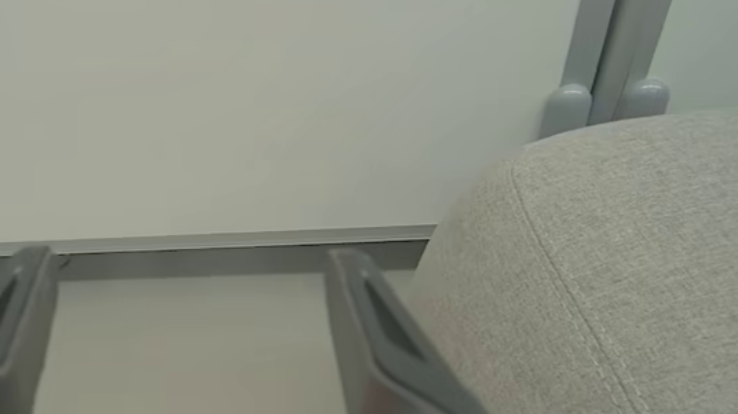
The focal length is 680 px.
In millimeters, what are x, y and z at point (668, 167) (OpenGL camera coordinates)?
(139, 19, -378)

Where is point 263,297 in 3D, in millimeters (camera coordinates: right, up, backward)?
(-117, -105, -771)

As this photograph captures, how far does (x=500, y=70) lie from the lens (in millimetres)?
684

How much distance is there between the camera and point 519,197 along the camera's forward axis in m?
0.395

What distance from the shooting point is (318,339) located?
0.729 meters

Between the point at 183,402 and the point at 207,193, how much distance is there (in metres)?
0.217

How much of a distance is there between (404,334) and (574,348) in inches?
9.16

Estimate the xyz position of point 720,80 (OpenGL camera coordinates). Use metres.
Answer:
(0.309, 0.115, -0.725)

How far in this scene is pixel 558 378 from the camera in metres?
0.308

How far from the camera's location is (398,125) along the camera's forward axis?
2.289 feet

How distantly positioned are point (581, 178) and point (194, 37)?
0.367 meters

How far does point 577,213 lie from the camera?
36.5 centimetres

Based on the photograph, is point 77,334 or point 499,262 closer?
point 499,262

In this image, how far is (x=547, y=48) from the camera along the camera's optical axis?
67.9cm

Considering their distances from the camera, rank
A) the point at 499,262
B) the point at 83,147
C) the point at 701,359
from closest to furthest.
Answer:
the point at 701,359
the point at 499,262
the point at 83,147

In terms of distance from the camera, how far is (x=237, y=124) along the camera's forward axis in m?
0.666

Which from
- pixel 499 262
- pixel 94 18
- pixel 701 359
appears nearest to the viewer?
pixel 701 359

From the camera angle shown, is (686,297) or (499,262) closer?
(686,297)

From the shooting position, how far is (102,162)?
2.169ft

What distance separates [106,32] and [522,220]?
0.407 meters

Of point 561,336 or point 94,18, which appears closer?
point 561,336

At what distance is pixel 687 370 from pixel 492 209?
0.142m

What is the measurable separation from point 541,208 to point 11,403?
0.329m
